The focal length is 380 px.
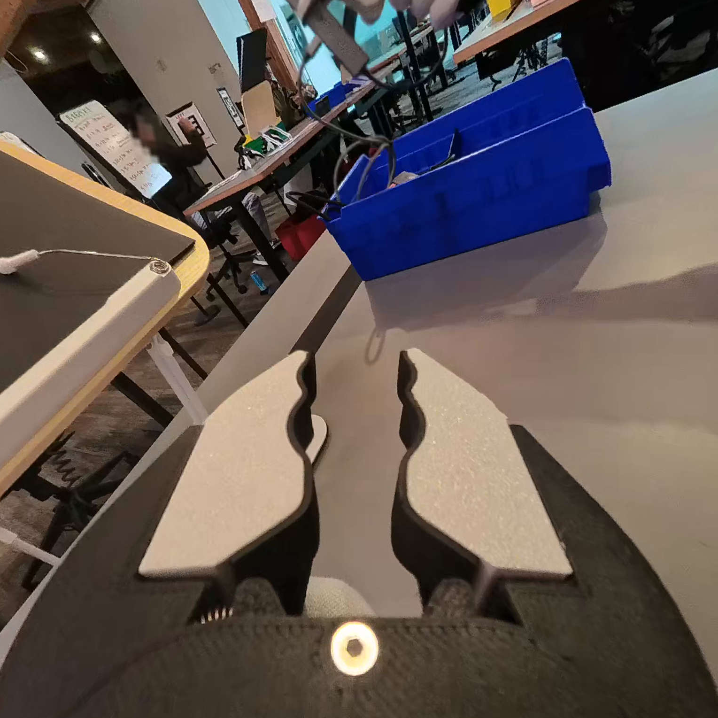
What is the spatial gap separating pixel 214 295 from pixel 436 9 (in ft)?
11.137

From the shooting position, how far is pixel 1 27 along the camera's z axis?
4801 millimetres

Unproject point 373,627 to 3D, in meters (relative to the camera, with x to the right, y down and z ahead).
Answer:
(0.002, 0.036, 0.048)

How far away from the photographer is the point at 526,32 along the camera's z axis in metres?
1.419

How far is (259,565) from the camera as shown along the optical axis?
0.063m

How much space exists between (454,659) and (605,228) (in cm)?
42.7

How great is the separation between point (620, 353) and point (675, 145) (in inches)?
12.46

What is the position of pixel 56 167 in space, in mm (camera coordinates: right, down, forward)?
(-248, -153, 320)

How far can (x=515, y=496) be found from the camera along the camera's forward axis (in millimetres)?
72

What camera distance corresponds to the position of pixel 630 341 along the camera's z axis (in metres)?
0.266

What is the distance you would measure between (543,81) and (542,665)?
615 millimetres

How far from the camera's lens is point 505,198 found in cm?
40.1

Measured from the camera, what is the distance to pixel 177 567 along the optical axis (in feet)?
0.195

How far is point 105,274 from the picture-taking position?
265mm

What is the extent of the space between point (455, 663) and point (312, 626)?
1.9 cm

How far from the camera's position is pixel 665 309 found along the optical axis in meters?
0.273

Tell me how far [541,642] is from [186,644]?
4.6 centimetres

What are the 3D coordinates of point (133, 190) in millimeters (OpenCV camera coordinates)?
(-818, -594, 1410)
